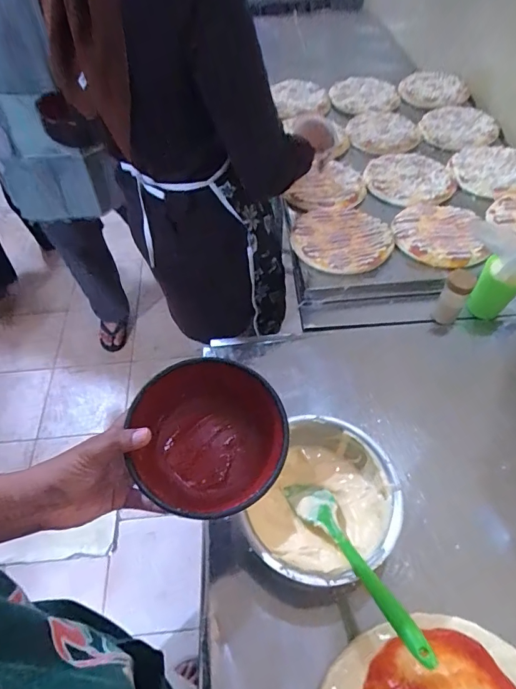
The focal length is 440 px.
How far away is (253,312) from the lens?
0.959m

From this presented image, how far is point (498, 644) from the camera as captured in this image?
18.93 inches

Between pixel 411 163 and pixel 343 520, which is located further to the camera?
pixel 411 163

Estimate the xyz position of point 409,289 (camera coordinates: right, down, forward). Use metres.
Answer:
(0.296, -0.108, 0.850)

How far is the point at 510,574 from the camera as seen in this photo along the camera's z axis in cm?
70.0

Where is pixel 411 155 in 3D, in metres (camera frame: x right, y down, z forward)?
(0.393, -0.482, 1.116)

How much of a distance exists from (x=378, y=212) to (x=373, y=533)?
2.267 ft

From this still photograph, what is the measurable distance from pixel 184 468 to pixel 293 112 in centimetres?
112.6

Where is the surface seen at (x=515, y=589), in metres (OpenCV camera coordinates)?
(0.410, 0.391, 0.694)

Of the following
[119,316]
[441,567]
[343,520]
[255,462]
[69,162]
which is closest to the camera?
[255,462]

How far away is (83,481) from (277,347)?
43.9 centimetres

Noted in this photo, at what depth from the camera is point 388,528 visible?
19.56 inches

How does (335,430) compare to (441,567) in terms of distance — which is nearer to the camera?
(335,430)

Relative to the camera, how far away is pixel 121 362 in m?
1.778

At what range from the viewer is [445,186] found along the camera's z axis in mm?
1022

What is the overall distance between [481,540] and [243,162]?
29.33 inches

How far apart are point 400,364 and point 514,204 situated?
1.642 feet

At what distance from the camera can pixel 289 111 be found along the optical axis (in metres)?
1.222

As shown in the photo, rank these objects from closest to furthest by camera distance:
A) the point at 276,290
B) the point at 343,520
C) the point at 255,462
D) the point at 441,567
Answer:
1. the point at 255,462
2. the point at 343,520
3. the point at 441,567
4. the point at 276,290

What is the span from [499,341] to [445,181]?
0.444 meters

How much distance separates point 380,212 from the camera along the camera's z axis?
3.139ft

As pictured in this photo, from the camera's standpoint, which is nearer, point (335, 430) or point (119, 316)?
point (335, 430)

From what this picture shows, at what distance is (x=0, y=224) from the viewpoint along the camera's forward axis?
2419mm
